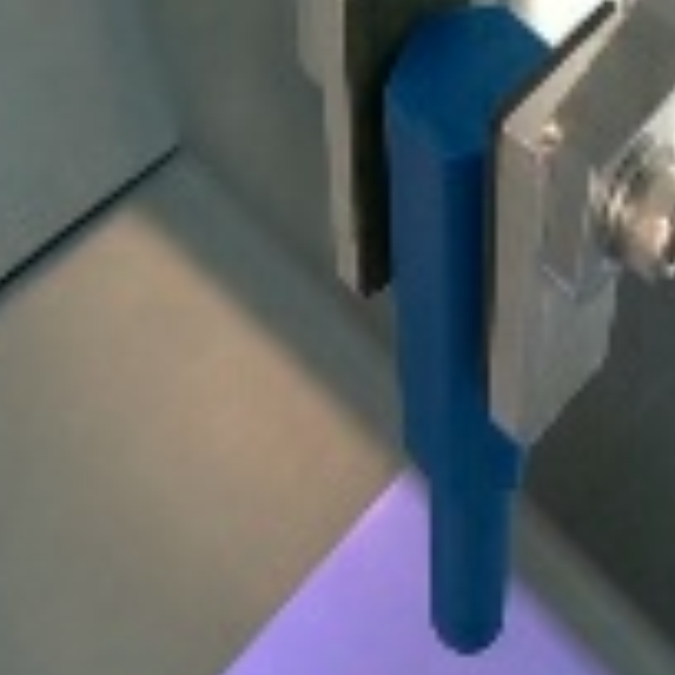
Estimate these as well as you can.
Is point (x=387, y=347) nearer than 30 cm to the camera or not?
Nope.
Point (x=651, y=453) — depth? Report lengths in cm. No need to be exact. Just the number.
44
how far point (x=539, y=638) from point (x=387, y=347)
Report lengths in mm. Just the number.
175
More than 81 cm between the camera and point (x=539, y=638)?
Nope.
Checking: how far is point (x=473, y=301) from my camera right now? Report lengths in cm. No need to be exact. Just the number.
14
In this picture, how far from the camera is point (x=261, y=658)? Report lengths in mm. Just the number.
396
